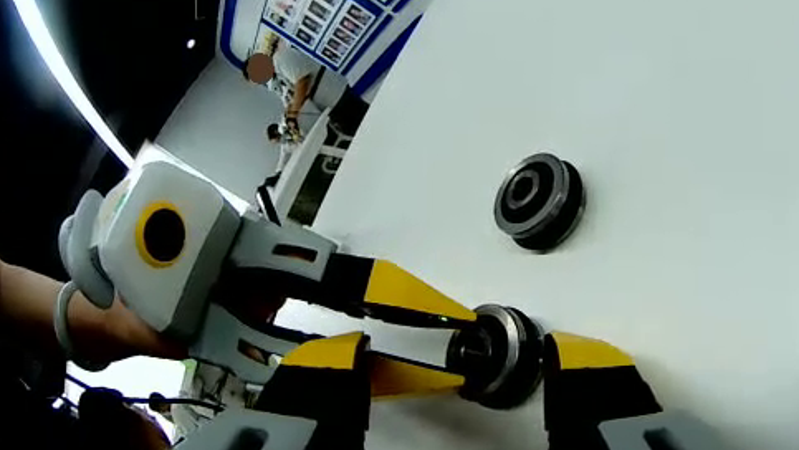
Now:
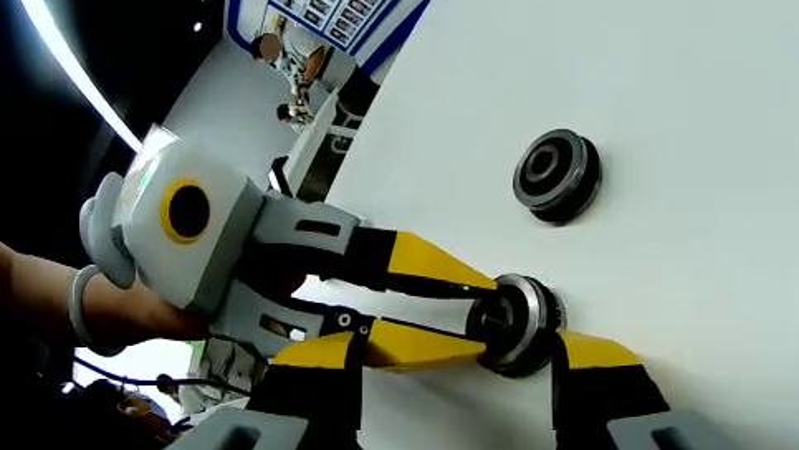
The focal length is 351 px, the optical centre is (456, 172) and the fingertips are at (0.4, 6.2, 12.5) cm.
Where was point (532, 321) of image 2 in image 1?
[511, 352]
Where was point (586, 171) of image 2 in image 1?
[568, 196]
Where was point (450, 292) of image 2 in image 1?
[429, 322]
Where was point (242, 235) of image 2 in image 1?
[219, 258]
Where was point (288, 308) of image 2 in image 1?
[265, 334]
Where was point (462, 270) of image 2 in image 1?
[440, 300]
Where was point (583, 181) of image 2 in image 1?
[565, 207]
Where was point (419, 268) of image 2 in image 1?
[396, 298]
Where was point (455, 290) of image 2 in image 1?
[434, 320]
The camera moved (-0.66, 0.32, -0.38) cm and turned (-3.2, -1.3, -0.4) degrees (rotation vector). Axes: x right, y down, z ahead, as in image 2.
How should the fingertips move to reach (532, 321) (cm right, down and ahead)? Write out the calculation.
In image 1: (511, 352)
Lens distortion: noticeable, but triangulation still works here
Without the rotation = (511, 352) rotated by (3.2, 1.3, 0.4) degrees = (516, 329)
Parallax in x = 516 - 532 = -16 px
Pixels from centre = 516 - 456 = 60 px
Depth = (focal length × move right - pixels from centre × move ahead) / parallax = (351 × (-0.66) - 60 × (-0.38)) / (-16) = (-231.66 - (-22.8)) / (-16) = -208.86 / (-16) = 13.1 cm
Right of the camera ≈ 3.1 cm
Down from the camera ≈ 6.1 cm
From the fingertips = (right, down, depth) - fingertips = (3.1, 6.1, 13.1) - (0.4, 6.2, 12.5) = (2.7, -0.1, 0.6) cm
Would the fingertips close on that exact spot? maybe
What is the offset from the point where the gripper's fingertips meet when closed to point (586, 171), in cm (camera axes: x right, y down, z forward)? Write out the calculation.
In image 1: (568, 196)
Lens distortion: too large to triangulate
Depth by eye ≈ 14.5 cm
Right of the camera ≈ 5.6 cm
Down from the camera ≈ -0.1 cm
From the fingertips = (right, down, depth) - fingertips = (5.6, -0.1, 14.5) - (0.4, 6.2, 12.5) = (5.2, -6.3, 2.0) cm
Would the fingertips close on that exact spot? no
